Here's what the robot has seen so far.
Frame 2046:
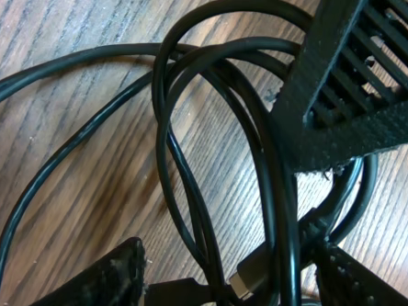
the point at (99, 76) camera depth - 15.2 centimeters.
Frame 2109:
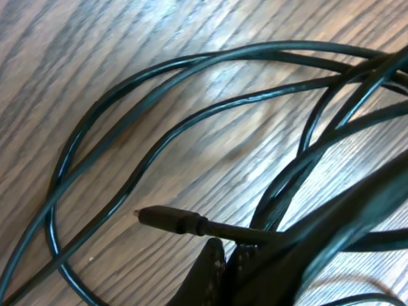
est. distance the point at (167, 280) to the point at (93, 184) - 7.0 centimeters.
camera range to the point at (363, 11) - 15.2 centimeters.
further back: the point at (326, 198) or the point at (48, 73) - The point at (326, 198).
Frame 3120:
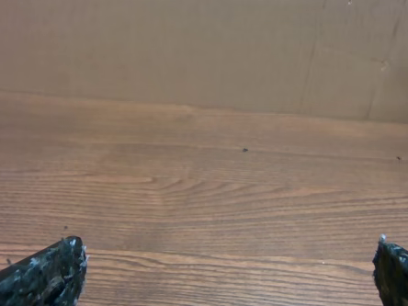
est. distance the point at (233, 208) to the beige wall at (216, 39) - 34.0 centimeters.
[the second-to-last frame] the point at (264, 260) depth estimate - 7.5 centimeters.
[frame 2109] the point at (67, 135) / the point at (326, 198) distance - 14.6 centimeters.
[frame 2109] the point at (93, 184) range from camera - 15.6 centimeters.
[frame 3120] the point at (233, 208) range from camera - 35.8 centimeters.
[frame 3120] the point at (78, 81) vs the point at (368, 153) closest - The point at (368, 153).
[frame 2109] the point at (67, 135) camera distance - 14.9 centimeters.
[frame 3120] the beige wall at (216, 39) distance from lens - 55.3 centimeters.
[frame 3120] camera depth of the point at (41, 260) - 8.0 centimeters.
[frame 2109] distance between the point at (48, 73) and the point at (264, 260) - 12.5 centimeters.
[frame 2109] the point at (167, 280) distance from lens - 17.4 centimeters.
